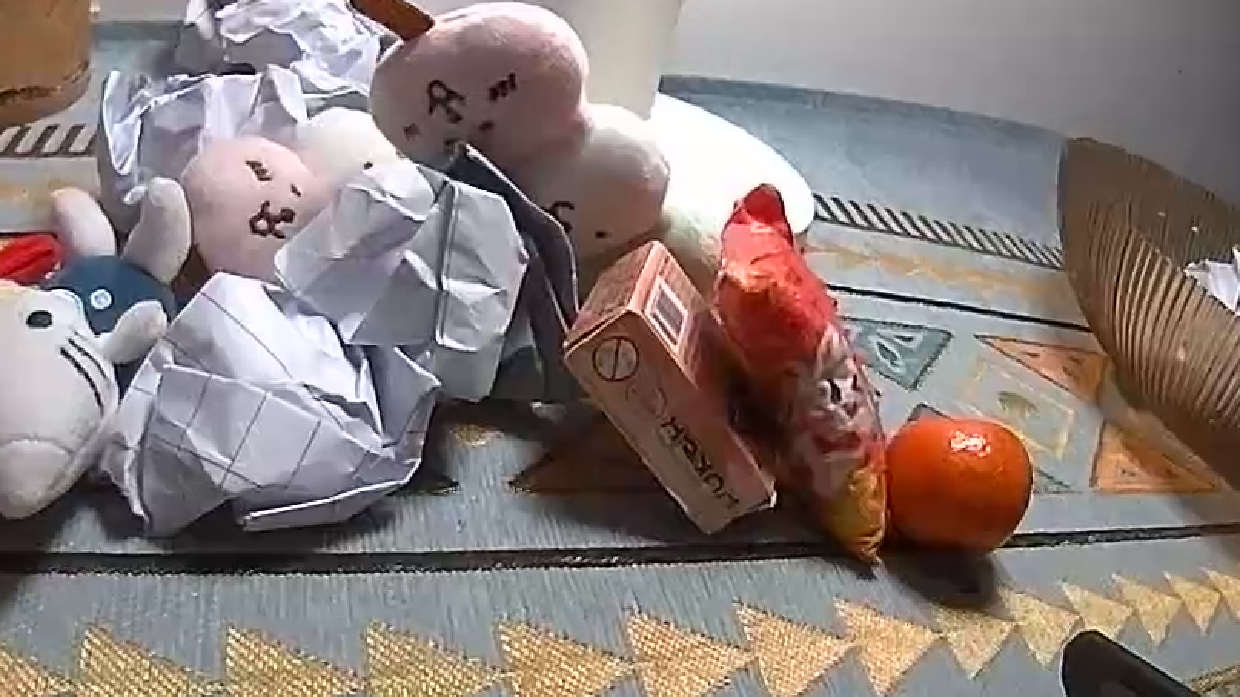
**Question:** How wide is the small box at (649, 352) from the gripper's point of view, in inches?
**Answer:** 1.2

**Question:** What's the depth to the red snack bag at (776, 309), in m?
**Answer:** 0.194

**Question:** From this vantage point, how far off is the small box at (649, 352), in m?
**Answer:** 0.193

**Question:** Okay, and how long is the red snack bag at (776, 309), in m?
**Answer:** 0.088

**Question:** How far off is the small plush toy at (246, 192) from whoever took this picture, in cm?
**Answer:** 20.8

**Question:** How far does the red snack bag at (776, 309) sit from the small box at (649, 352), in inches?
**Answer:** 1.1

